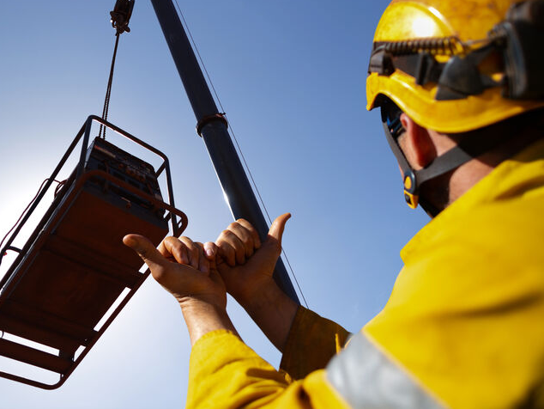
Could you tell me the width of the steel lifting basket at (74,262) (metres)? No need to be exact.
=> about 0.8 m
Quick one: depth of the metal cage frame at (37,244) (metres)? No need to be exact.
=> about 3.9 m
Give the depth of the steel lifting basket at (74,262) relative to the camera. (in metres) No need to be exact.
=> about 4.0 m
